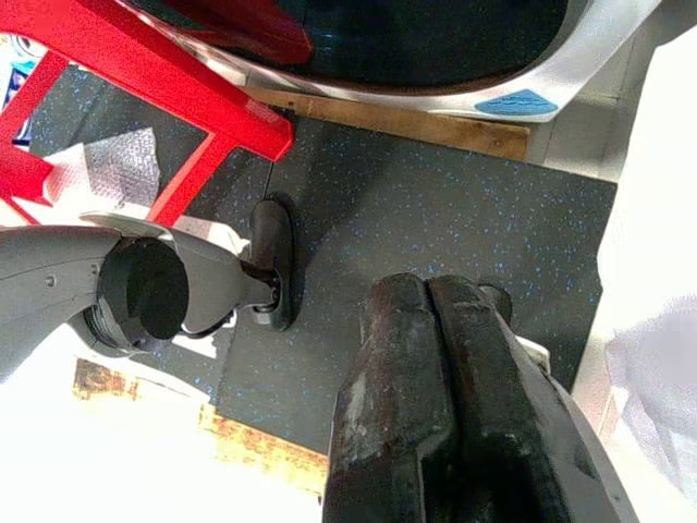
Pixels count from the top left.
**The dark speckled floor mat at (435, 230) is how far from the red stool leg at (153, 76)?
[A] 25.4 inches [B] 15.7 inches**
[B]

**The spot at (489, 123) is how far from the spot at (412, 319)?
[A] 73.7 inches [B] 43.9 inches [C] 26.2 inches**
[C]

**The spot at (322, 150) is how far from the spot at (205, 369)?
[A] 30.0 inches [B] 16.0 inches**
[B]

**The spot at (296, 293) is how far from the spot at (139, 446)?
[A] 8.7 inches [B] 74.8 inches [C] 17.8 inches [D] 36.4 inches**
[C]

**Depth to the spot at (412, 319), please.
[A] 6.0 inches [B] 2.8 inches [C] 27.3 inches [D] 12.8 inches**
[B]

**Camera distance of the spot at (205, 369)?
[A] 44.0 inches [B] 28.6 inches**
[B]

**Let me know the depth of the red stool leg at (153, 76).
[A] 26.6 inches [B] 17.2 inches [C] 41.1 inches**
[B]

